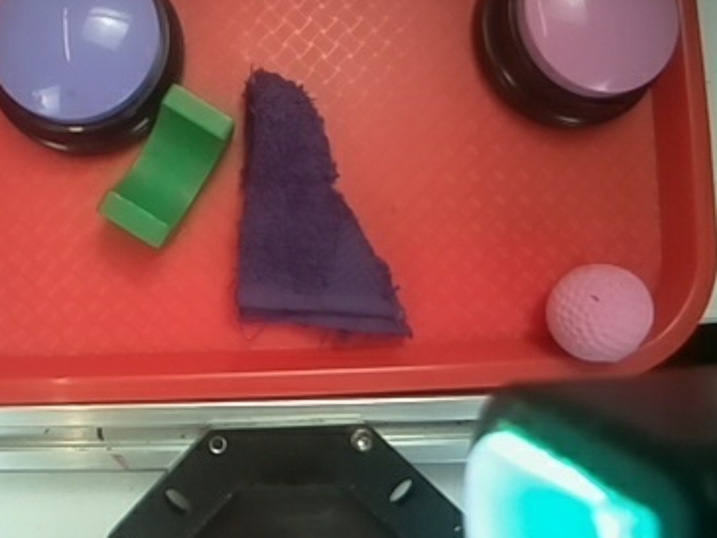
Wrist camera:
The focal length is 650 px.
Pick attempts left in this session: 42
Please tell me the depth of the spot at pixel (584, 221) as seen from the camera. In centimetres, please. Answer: 31.5 cm
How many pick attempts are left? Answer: 42 pick attempts
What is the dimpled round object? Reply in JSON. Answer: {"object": "ball"}
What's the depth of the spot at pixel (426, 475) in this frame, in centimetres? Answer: 29.1 cm
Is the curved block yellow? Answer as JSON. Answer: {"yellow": false, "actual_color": "green"}
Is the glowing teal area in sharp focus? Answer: No, the glowing teal area at the bottom right is blurry and overexposed.
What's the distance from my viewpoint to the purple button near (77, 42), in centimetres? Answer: 24.0 cm
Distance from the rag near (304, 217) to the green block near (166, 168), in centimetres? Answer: 6.3 cm
